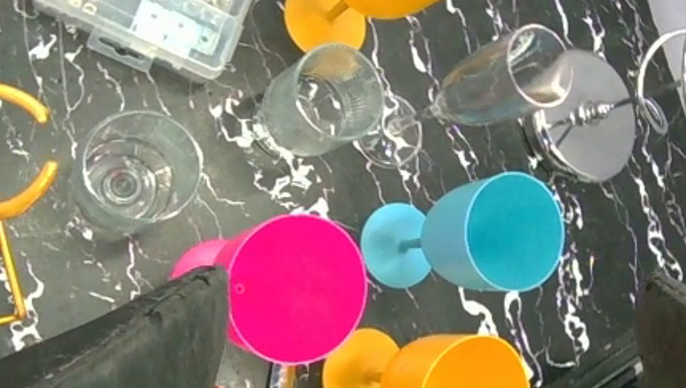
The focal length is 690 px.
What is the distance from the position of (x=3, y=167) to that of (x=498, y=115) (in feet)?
1.10

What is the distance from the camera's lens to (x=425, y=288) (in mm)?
612

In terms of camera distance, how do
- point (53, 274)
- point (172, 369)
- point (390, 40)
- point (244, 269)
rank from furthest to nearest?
1. point (390, 40)
2. point (53, 274)
3. point (244, 269)
4. point (172, 369)

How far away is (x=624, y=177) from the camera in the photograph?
0.73 metres

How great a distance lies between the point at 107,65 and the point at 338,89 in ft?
0.55

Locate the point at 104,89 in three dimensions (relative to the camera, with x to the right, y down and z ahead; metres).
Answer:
(-0.169, -0.075, 0.525)

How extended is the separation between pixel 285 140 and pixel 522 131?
272mm

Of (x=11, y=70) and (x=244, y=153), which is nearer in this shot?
(x=11, y=70)

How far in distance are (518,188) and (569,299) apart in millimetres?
255

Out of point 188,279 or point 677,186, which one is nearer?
point 188,279

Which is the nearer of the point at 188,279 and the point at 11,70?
the point at 188,279

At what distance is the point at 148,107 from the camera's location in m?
0.54

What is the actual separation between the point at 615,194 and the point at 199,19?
0.47 metres

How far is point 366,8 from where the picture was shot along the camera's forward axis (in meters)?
0.50

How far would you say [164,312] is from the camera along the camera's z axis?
12.2cm

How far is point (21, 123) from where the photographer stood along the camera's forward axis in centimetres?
50.0

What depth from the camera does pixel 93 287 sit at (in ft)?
1.65

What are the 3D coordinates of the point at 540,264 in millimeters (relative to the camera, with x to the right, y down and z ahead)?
(139, 50, 468)

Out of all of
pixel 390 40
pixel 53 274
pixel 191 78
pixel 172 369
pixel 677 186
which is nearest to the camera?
pixel 172 369

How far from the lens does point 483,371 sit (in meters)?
0.46

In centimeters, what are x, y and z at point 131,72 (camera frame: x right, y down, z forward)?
(-15.3, -9.0, 53.4)

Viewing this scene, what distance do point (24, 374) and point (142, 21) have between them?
0.45 meters

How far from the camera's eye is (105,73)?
0.53 metres
